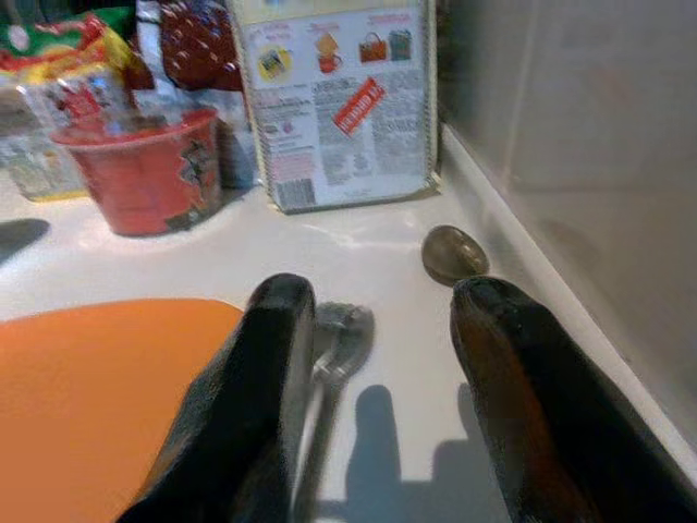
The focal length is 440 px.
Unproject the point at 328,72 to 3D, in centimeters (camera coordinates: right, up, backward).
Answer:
(-1.4, 13.1, -31.5)

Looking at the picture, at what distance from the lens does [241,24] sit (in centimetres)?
30.5

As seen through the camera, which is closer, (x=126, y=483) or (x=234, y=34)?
(x=126, y=483)

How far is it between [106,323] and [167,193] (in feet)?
0.431

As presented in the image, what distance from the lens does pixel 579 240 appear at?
19.2cm

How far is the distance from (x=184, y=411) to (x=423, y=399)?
15.0cm

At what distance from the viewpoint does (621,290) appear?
0.536 ft

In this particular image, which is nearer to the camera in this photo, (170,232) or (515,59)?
(515,59)

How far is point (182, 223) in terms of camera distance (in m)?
0.366

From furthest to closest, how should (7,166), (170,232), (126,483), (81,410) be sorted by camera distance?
(7,166)
(170,232)
(81,410)
(126,483)

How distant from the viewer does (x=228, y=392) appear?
0.063 metres

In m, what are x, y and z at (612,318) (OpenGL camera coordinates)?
(0.102, -0.024, -0.170)

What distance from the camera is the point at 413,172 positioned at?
1.160 feet

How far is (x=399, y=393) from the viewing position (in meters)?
0.200

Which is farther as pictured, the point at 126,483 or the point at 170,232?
the point at 170,232

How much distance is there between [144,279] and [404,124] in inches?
8.69

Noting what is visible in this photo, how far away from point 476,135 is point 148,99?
30.8cm

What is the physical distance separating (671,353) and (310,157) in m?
0.268

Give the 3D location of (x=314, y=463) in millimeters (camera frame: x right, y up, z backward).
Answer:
(-13, -81, -172)

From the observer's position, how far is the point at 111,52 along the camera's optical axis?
0.422m

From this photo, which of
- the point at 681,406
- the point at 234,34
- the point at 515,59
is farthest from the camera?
the point at 234,34

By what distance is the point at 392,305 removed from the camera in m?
0.256

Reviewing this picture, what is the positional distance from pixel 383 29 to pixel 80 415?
11.44 inches
